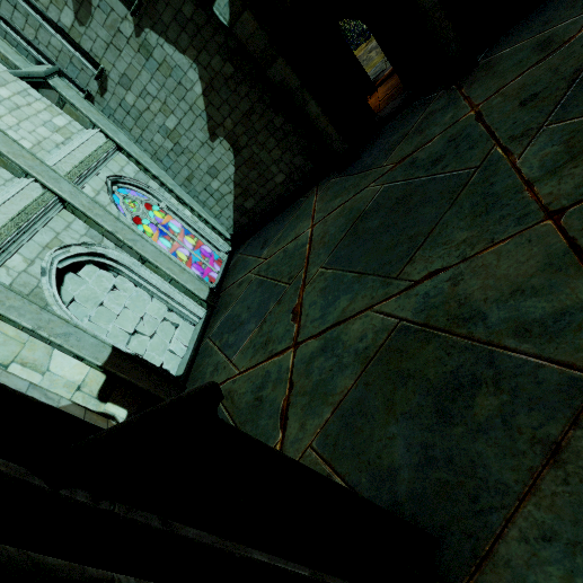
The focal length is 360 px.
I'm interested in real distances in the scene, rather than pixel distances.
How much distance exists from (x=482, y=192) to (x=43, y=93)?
11.8 meters

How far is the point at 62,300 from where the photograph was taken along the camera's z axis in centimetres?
850

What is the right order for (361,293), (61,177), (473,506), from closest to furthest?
(473,506)
(361,293)
(61,177)

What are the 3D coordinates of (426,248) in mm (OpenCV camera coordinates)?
(2129, -653, 5697)

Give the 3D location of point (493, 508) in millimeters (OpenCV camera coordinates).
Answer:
(1714, 1843, 2915)

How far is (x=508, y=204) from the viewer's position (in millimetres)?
5052

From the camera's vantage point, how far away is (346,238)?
7.82m

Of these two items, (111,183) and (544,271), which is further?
(111,183)

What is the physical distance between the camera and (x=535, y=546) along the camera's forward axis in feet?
8.46

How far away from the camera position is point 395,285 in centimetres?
568

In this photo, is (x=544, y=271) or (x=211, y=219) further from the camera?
(x=211, y=219)

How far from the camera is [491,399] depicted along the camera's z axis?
3.51m

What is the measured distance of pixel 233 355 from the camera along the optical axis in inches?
322

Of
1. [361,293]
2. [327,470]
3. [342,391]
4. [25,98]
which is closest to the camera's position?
[327,470]

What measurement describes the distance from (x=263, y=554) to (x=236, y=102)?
11.1m

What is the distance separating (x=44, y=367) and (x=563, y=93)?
33.8 ft

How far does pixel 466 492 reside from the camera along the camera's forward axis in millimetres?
3133

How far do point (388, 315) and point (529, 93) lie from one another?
4671 millimetres

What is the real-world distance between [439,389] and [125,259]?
877 centimetres

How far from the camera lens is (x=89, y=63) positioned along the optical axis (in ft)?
35.0

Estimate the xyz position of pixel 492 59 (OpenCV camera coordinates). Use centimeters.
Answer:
(437, -502, 816)

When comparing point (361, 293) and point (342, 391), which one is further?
point (361, 293)

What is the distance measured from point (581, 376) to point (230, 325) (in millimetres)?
7562
